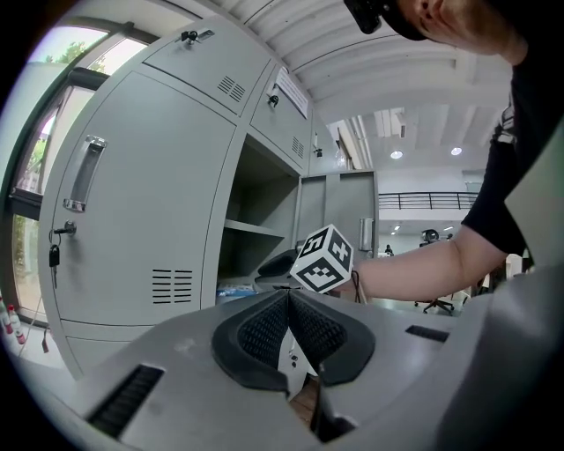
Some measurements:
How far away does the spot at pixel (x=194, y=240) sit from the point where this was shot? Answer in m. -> 0.205 m
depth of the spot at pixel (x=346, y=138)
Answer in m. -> 4.039 m
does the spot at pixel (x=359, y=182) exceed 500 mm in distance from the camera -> no
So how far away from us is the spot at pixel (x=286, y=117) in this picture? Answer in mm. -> 397 mm
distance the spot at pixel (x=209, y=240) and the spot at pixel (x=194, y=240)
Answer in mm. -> 28 mm
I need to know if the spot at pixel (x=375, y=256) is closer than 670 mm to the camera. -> yes
